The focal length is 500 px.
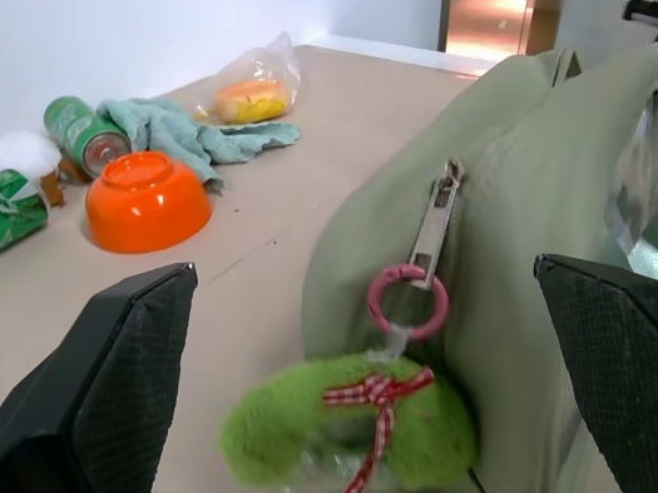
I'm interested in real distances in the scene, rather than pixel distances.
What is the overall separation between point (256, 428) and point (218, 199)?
357mm

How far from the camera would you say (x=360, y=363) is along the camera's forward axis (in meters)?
0.14

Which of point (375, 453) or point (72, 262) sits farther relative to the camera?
point (72, 262)

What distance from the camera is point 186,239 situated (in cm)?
41.8

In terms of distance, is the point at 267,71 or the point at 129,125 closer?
the point at 129,125

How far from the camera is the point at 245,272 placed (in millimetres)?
378

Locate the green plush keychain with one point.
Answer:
(356,431)

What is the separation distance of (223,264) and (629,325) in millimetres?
339

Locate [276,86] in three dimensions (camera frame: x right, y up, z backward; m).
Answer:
(-0.065, 0.199, -0.613)

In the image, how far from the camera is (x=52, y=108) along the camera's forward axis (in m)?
0.56

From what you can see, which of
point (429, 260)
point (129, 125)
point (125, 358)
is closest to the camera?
point (125, 358)

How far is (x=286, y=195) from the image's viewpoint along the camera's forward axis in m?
0.47

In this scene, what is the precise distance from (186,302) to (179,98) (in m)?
0.66

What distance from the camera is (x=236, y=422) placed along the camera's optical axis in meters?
0.14

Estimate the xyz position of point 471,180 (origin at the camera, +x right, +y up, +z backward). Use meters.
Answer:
(0.039, 0.018, -0.136)

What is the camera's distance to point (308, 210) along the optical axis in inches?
17.55

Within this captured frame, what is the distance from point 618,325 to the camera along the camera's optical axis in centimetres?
7.6

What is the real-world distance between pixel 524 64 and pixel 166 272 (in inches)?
7.52
